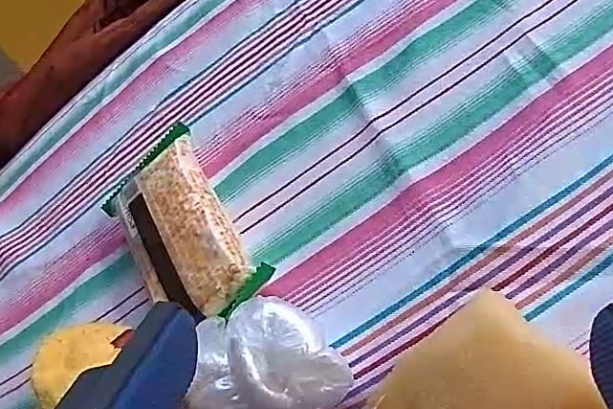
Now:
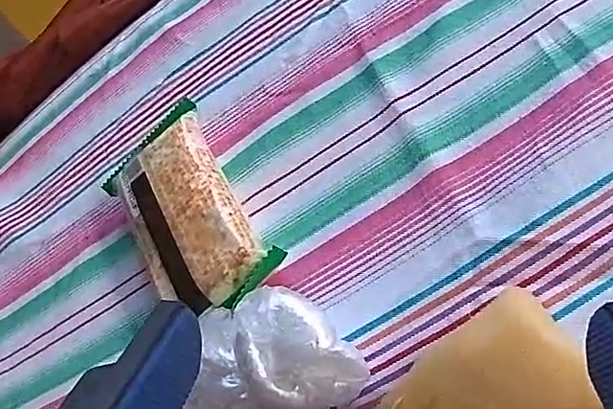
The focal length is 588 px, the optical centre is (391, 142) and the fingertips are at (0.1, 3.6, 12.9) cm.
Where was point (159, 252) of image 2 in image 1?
[156, 270]
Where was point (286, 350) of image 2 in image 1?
[278, 353]
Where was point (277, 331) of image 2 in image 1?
[270, 337]
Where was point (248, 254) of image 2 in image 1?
[238, 270]
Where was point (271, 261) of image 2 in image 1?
[260, 276]
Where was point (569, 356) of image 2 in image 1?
[541, 353]
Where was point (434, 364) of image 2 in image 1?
[414, 365]
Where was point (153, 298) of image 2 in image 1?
[149, 308]
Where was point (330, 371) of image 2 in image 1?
[317, 375]
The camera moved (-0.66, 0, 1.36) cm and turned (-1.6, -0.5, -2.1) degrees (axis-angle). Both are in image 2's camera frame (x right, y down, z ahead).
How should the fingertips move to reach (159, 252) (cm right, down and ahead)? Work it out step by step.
Same point in image 1: (156, 270)
Lens distortion: too large to triangulate
Depth ≈ 22.5 cm
Right of the camera ≈ -9.5 cm
Down from the camera ≈ 4.5 cm
Offset = (right, down, depth) - fingertips = (-9.5, 4.5, 22.5) - (0.1, 3.6, 12.9) = (-9.6, 0.9, 9.6) cm
If I closed now, would that point be between the fingertips? no
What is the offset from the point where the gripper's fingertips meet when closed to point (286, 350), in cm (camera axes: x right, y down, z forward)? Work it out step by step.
Same point in image 1: (278, 353)
Lens distortion: too large to triangulate
Depth ≈ 16.7 cm
Right of the camera ≈ -3.2 cm
Down from the camera ≈ 6.2 cm
Offset = (right, down, depth) - fingertips = (-3.2, 6.2, 16.7) - (0.1, 3.6, 12.9) = (-3.3, 2.6, 3.8) cm
If I closed now, would that point be between the fingertips? no
